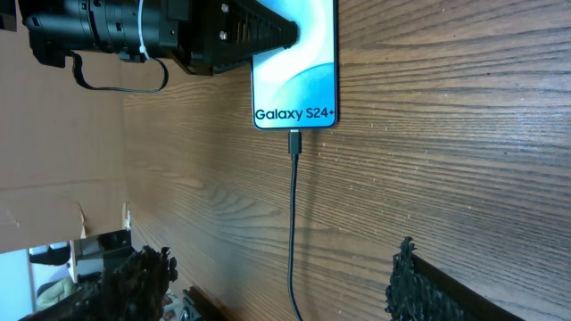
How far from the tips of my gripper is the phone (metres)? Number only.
0.201
